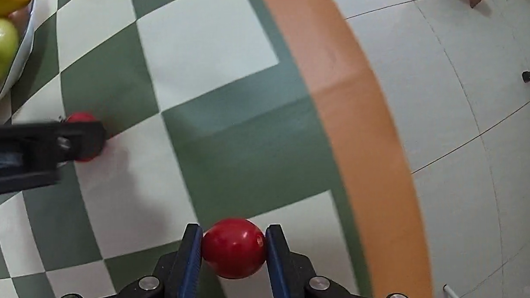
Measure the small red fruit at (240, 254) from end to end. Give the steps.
True size: about 2.7 cm
Endpoints: (214, 225), (256, 271)
Apparent size = sqrt((256 - 214)^2 + (271 - 225)^2) = 62 px
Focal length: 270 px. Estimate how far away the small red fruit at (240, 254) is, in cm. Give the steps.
Depth = focal length * true size / apparent size = 270 * 2.7 / 62 = 11.8 cm
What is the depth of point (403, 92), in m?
0.70
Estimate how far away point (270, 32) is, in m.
0.14
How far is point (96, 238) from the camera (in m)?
0.16
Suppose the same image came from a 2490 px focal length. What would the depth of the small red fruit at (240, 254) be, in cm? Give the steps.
Depth = focal length * true size / apparent size = 2490 * 2.7 / 62 = 108.4 cm
